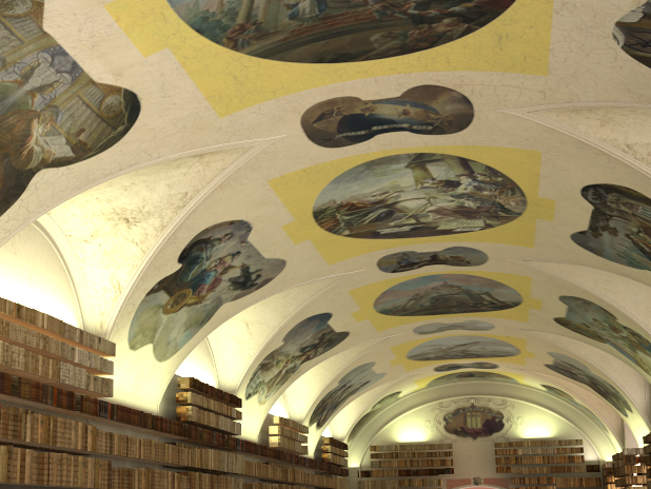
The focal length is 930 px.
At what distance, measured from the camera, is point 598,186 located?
1498cm

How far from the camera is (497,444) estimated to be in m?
37.8

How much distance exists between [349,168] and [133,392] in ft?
19.9

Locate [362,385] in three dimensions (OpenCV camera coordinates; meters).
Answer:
(1.35, 5.07, 33.62)

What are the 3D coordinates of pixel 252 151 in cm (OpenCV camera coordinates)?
(-109, -138, 1394)

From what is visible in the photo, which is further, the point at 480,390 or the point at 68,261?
the point at 480,390

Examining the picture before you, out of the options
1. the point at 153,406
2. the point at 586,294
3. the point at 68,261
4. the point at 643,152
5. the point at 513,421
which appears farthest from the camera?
the point at 513,421

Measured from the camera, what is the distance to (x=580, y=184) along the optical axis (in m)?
15.2

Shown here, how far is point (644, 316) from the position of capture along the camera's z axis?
21203 millimetres

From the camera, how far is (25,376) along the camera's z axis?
1289cm

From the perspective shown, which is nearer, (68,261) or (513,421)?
(68,261)

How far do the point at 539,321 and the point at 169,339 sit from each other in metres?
12.1

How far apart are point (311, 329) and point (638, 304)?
7883mm

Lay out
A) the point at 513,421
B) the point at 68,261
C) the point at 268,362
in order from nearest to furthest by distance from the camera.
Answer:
the point at 68,261 → the point at 268,362 → the point at 513,421

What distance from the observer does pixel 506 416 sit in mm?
38906

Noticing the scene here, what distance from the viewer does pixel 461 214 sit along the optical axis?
1795 centimetres

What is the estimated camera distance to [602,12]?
33.6ft

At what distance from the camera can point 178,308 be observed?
57.5 ft

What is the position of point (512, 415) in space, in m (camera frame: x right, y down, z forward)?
(7.70, 7.08, 38.87)

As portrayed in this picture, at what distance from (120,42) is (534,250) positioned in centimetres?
1148

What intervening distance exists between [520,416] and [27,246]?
1125 inches

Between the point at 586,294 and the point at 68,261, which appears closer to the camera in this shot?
the point at 68,261

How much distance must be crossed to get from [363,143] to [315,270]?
6028mm
